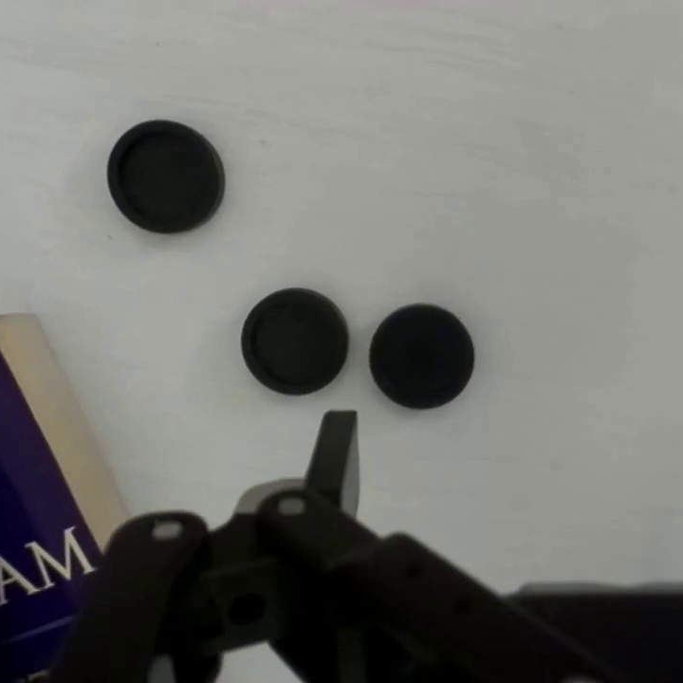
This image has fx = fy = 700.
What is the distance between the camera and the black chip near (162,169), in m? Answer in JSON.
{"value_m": 0.199}
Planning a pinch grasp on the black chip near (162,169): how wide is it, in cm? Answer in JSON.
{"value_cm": 3.2}
